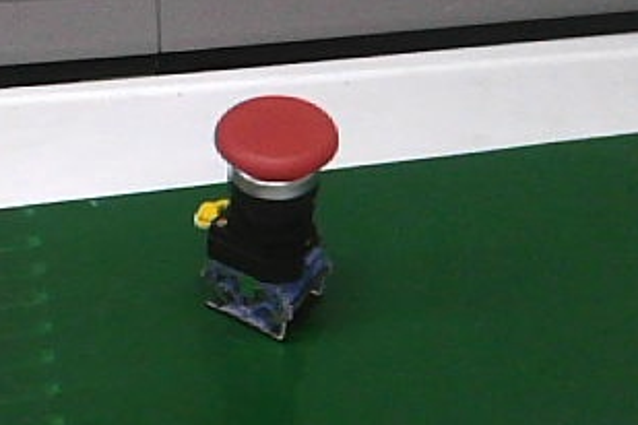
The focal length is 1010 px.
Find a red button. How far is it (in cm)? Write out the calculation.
Pixel: (279, 139)
Endpoints: (215, 139), (337, 139)
Size in pixels = 337 - 215 = 122 px
True size: about 3.6 cm
Depth = focal length * true size / size in pixels = 1010 * 3.6 / 122 = 29.8 cm
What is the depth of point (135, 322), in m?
0.360
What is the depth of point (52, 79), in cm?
58.2
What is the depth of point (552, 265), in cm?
37.9
